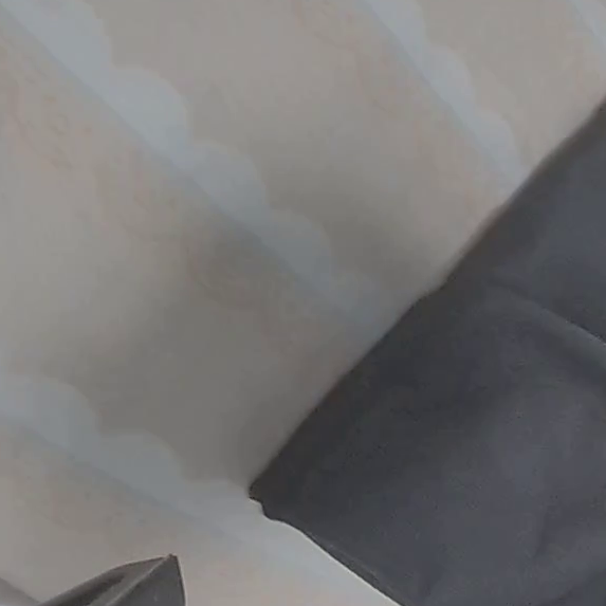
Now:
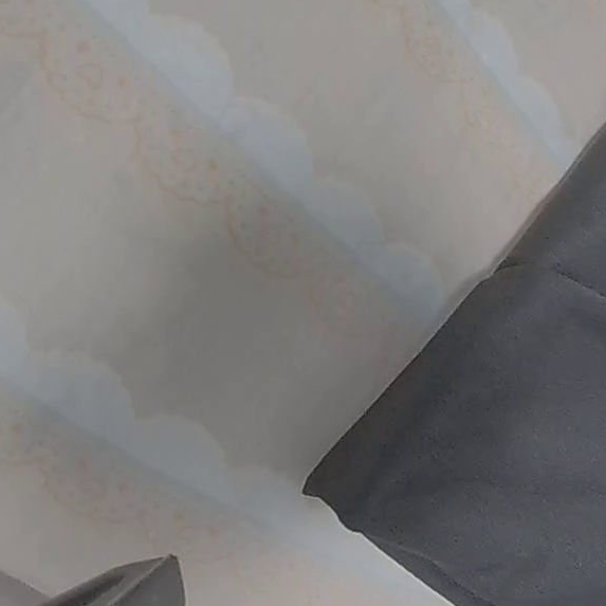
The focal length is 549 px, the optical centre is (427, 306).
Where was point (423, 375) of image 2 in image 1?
[370, 397]
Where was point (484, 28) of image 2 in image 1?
[439, 62]
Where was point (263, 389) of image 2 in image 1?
[220, 409]
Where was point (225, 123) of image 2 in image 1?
[183, 164]
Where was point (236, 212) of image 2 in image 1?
[193, 247]
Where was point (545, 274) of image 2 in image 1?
[492, 301]
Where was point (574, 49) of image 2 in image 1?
[533, 78]
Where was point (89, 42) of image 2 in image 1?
[55, 92]
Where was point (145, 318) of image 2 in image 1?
[110, 345]
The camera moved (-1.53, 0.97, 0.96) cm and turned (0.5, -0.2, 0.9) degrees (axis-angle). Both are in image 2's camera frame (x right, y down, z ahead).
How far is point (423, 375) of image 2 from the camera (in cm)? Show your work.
In image 1: (370, 397)
Lens distortion: small
Corrected for the turn = (370, 397) rotated by (-0.5, 0.2, -0.9) degrees = (373, 403)
Disparity in x = 373 − 423 = -50 px
Pixels from centre = 373 − 427 = -54 px
Depth = (focal length × move right − pixels from centre × move ahead) ÷ disparity = (549 × (-1.53) − (-54) × 0.96) ÷ (-50) = (-839.97 − (-51.84)) ÷ (-50) = -788.13 ÷ (-50) = 15.8 cm
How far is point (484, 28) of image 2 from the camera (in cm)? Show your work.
In image 1: (439, 62)
Lens distortion: too large to triangulate
Estimated depth ≈ 16.5 cm
